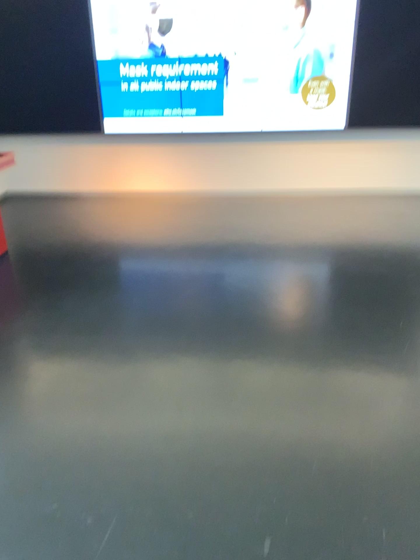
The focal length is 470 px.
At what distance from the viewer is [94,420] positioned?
7.68 feet

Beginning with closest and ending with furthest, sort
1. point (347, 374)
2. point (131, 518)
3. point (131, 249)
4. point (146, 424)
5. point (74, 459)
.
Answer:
point (131, 518), point (74, 459), point (146, 424), point (347, 374), point (131, 249)

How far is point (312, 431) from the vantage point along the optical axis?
225 cm

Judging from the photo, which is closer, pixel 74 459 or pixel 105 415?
pixel 74 459

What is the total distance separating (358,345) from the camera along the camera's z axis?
293 centimetres

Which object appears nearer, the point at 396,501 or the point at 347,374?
the point at 396,501

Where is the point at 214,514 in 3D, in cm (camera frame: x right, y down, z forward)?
(2, 95, 185)

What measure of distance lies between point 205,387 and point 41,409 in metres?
0.87

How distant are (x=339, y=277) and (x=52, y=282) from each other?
2361mm

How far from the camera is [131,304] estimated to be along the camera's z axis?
11.4 feet

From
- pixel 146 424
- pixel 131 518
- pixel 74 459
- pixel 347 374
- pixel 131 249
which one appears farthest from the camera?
pixel 131 249

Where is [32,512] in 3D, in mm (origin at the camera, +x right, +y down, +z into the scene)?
(-708, 956, 1868)

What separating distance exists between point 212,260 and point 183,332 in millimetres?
1252

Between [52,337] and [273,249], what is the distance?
2.31m

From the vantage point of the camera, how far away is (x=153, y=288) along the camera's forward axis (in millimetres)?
3693

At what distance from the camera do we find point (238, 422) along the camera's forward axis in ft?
7.58

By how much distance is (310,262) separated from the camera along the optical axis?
13.7 feet

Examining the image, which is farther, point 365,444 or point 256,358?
point 256,358

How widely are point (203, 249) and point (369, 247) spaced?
1605mm

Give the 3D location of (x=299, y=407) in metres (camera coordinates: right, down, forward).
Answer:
(0.47, 0.69, 2.40)

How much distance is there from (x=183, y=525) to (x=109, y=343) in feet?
4.61

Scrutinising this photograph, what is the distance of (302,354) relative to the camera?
2842 millimetres

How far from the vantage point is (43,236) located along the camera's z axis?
16.0 feet
